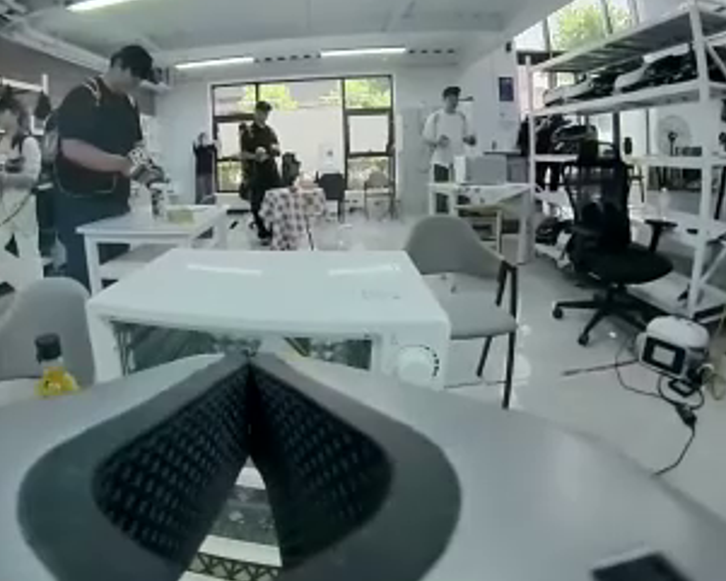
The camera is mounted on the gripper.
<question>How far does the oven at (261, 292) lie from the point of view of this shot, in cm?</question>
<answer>Close to 44.0 centimetres.</answer>
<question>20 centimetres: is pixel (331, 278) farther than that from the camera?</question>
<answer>Yes.</answer>
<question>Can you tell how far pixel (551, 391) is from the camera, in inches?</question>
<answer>Roughly 70.8 inches.</answer>
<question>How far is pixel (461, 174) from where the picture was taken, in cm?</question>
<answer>Somewhere near 332.5 centimetres.</answer>
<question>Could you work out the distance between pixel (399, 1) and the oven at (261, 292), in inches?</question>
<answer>It's about 164.4 inches.</answer>
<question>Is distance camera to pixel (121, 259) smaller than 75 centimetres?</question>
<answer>No.</answer>
